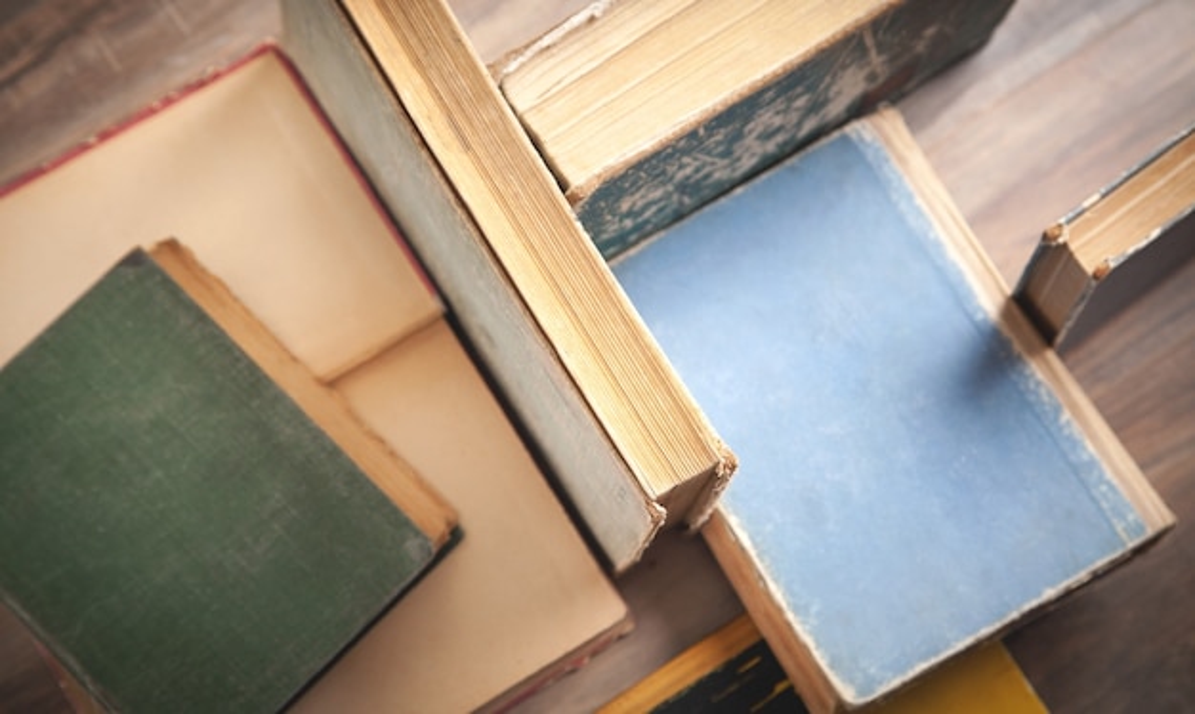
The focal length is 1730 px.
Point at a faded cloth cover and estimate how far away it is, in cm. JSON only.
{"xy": [873, 417], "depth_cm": 68.5}
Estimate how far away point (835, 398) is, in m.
0.69
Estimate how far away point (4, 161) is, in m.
0.75
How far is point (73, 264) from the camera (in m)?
0.69
